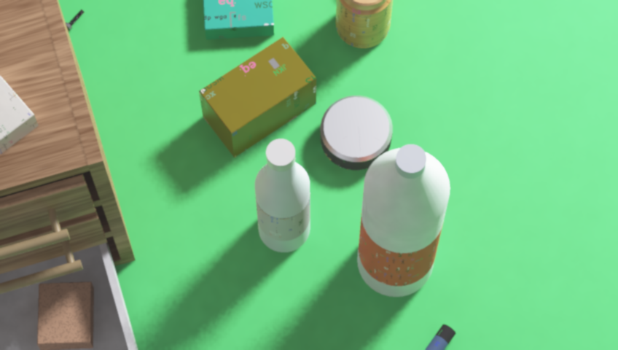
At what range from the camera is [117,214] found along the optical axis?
5.506 feet

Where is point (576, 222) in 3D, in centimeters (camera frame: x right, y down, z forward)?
(31.2, 5.6, 183.9)

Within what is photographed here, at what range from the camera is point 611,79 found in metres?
1.907

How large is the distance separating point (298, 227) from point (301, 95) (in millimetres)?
171

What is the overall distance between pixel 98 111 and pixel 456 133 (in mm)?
430

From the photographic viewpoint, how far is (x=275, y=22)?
1936 millimetres

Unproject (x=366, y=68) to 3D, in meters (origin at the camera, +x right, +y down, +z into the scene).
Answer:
(0.069, -0.130, 1.913)

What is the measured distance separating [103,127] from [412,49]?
38.5 cm

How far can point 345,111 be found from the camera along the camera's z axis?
185.4 cm

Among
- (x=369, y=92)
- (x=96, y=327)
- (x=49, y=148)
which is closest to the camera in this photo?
(x=49, y=148)

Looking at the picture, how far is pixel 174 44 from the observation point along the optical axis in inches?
75.79

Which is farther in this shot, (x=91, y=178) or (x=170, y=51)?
(x=170, y=51)

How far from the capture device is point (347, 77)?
1.908 m

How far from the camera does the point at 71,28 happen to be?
6.318 ft

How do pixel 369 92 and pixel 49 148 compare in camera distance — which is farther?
pixel 369 92

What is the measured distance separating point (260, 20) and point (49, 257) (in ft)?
1.344

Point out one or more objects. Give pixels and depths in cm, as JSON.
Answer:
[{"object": "bottle", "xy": [283, 199], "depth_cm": 168.4}]

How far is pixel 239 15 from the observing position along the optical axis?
1.908 metres
